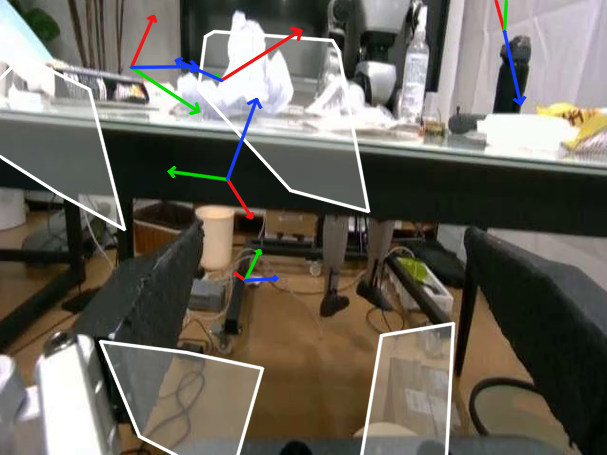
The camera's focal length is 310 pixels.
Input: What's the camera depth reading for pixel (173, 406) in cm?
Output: The distance between the lens and pixel (173, 406) is 109.5cm.
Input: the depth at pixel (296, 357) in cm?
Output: The distance between the camera and pixel (296, 357) comes out to 137.7cm.
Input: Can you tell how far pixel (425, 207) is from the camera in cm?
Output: The distance from the camera to pixel (425, 207) is 25.1cm.
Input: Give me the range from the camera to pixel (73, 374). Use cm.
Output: Judging by eye, pixel (73, 374) is 6.1cm from the camera.
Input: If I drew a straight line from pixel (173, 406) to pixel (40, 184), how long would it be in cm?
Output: Pixel (40, 184) lies at a distance from pixel (173, 406) of about 102.5cm.
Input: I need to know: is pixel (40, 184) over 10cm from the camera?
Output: Yes
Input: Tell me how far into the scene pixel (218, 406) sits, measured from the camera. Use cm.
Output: The camera sees pixel (218, 406) at a depth of 111.6cm.
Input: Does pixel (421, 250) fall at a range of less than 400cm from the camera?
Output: Yes
